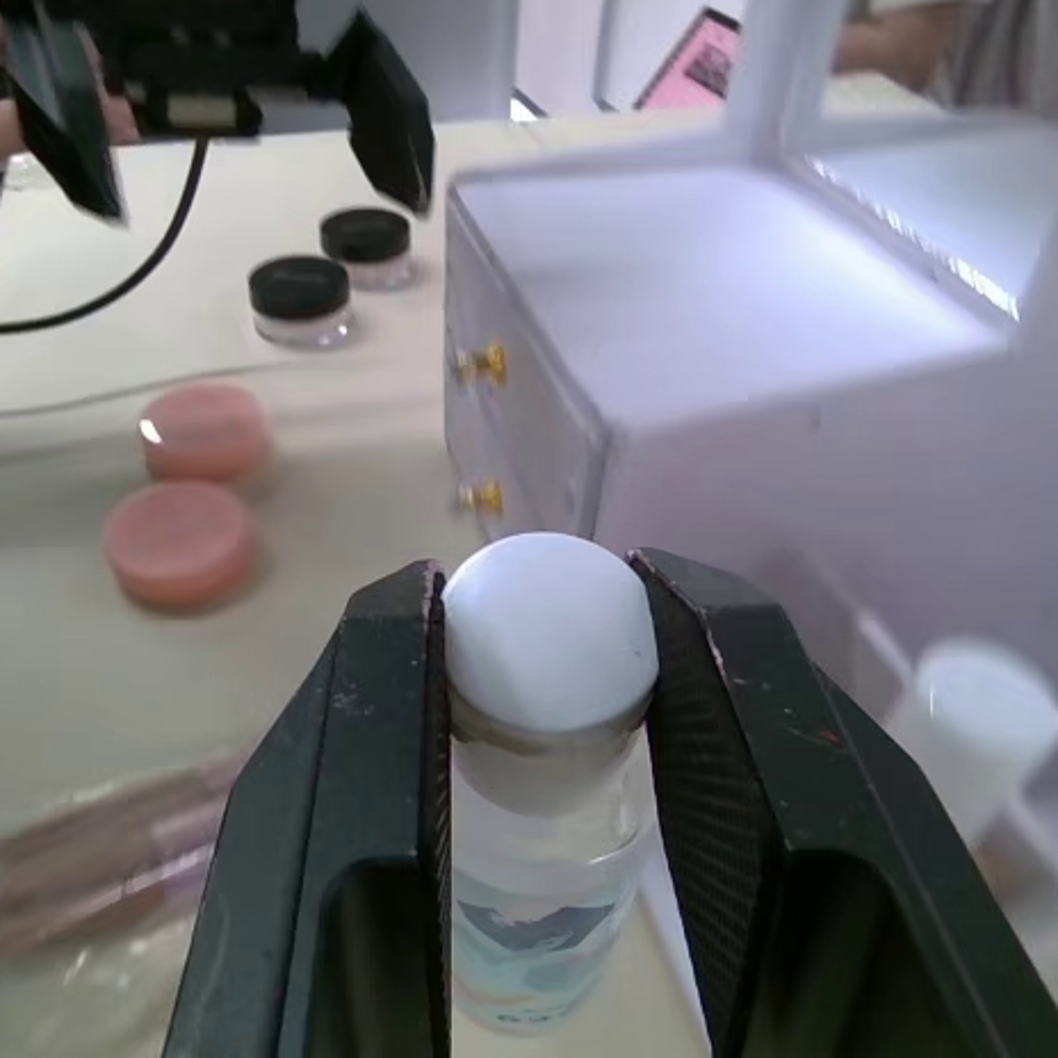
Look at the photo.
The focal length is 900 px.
1. Quick check: width of the round pink makeup sponge at column 178, row 543? In centimeters, please. Format: JSON
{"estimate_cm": 5.5}
2. Let me know whether the round black-lidded compact at column 297, row 293 exceeds 2.7 centimeters in width. Format: JSON
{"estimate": true}
3. what depth is the round pink makeup sponge at column 178, row 543 at
In centimeters, please. Format: JSON
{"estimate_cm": 33.8}
4. Please tell me the depth of the round black-lidded compact at column 297, row 293 as seen from the camera. In centimeters, please. Format: JSON
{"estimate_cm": 46.2}
